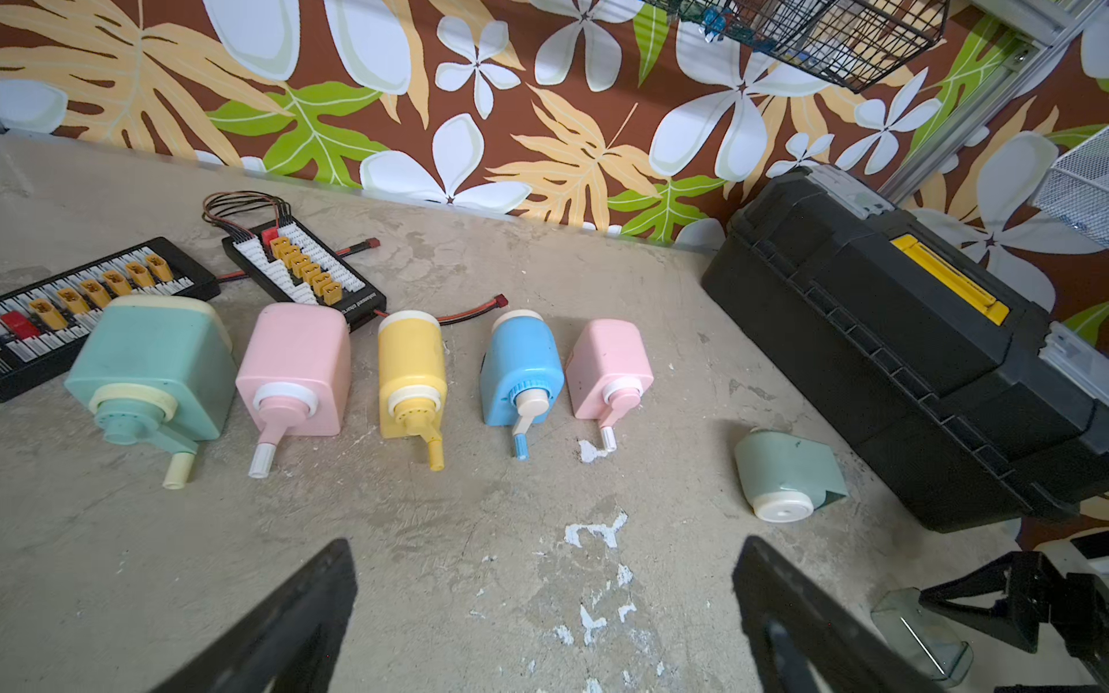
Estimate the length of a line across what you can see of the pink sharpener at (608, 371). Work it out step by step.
Physical size ≈ 9.6 cm
Opposite edges: (583, 418), (634, 325)
Apparent size = √((634 − 583)² + (418 − 325)²) = 106 px
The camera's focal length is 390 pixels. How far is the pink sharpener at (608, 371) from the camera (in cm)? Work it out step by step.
Depth = focal length × physical size / apparent size = 390 × 9.6 / 106 = 35.3 cm
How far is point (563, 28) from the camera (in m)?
0.431
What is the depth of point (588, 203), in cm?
60.3
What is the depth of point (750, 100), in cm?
52.4
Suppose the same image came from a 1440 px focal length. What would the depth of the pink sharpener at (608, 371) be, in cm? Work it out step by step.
Depth = focal length × physical size / apparent size = 1440 × 9.6 / 106 = 130.4 cm
